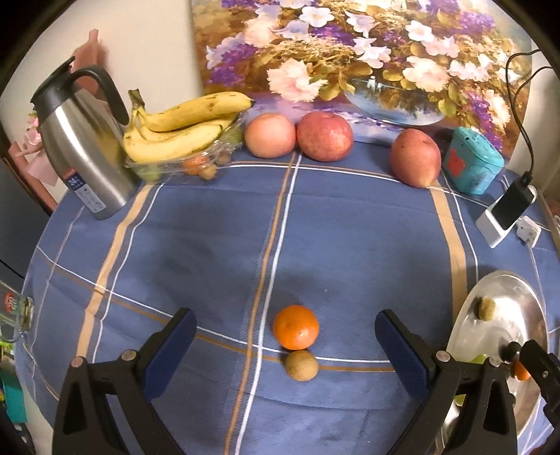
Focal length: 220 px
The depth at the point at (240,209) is 245mm.
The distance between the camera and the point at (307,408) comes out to 139mm.
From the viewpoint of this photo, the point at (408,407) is 125mm away.
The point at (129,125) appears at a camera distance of 235mm.
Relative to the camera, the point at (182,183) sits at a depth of 279mm.
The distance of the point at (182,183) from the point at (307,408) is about 314mm.
